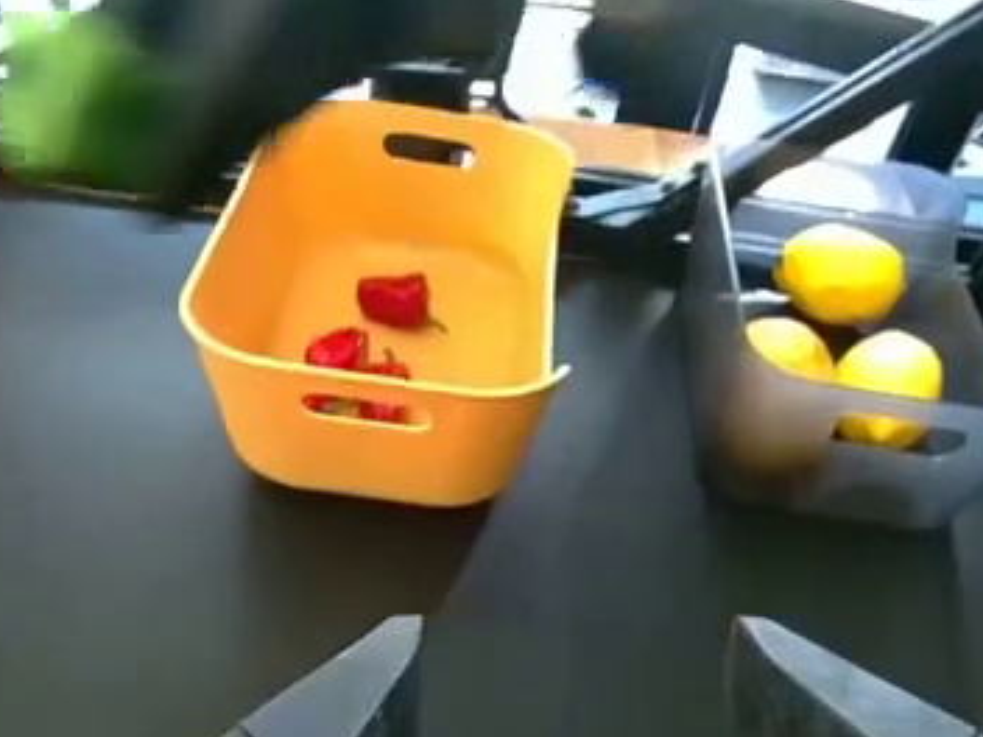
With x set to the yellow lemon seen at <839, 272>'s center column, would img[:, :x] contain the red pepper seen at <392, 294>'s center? Yes
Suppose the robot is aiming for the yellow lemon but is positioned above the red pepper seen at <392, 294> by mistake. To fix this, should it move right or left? Right
